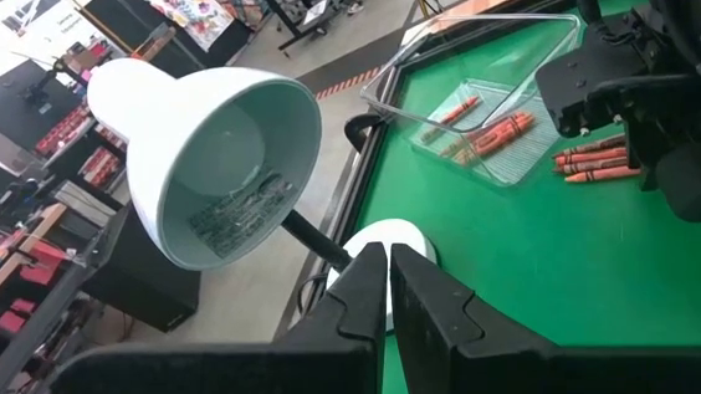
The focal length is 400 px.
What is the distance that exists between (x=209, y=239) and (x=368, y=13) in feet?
12.40

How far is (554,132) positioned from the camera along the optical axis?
421 mm

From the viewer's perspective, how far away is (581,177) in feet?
1.20

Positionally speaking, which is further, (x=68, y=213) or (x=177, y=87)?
(x=68, y=213)

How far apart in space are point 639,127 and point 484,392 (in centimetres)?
29.3

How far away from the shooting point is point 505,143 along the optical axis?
17.89 inches

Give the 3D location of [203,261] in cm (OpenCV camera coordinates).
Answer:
(-9.2, 4.0, 25.3)

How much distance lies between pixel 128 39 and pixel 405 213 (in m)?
4.73

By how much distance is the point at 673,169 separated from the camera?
8.73 inches

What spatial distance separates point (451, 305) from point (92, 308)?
10.568ft

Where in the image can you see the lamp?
[218, 168]

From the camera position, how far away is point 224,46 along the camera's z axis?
493.0cm

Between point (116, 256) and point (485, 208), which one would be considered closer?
point (485, 208)

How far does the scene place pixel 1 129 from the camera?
2405mm

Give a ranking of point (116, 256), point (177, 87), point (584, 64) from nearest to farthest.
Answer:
point (177, 87) < point (584, 64) < point (116, 256)

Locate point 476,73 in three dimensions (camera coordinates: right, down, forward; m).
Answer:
(0.182, -0.178, 0.576)

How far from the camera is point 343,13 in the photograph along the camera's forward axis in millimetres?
4075

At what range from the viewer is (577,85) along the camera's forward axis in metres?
0.25
